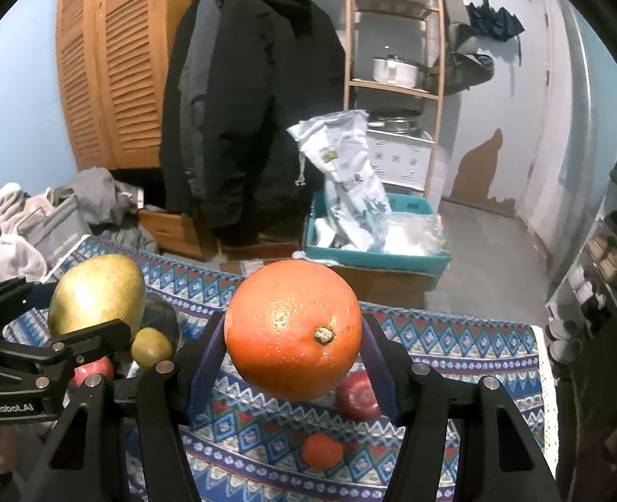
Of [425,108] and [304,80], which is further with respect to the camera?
[425,108]

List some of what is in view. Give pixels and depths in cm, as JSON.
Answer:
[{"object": "small orange", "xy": [322, 450], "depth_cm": 22.6}, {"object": "red apple", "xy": [356, 394], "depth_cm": 26.6}]

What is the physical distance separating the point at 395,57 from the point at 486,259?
1.059 meters

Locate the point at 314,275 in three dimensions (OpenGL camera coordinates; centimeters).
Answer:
(0.3, -1.0, -10.6)

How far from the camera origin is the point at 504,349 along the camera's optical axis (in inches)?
12.99

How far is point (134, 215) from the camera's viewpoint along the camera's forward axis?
3.087 feet

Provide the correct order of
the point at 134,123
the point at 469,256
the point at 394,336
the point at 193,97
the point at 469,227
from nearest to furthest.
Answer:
the point at 394,336, the point at 193,97, the point at 134,123, the point at 469,256, the point at 469,227

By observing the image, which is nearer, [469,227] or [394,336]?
[394,336]

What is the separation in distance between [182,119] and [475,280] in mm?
1296

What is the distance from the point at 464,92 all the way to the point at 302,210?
1.296 metres

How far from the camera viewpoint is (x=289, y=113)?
574 millimetres

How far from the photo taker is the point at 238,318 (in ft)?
0.314

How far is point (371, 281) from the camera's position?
610 mm

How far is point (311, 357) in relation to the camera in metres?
0.087

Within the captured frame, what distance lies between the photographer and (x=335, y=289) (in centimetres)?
10.3

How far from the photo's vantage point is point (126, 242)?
0.854 meters

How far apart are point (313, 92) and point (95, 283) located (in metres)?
0.672

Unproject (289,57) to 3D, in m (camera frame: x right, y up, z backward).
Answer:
(-0.039, 0.490, -0.517)
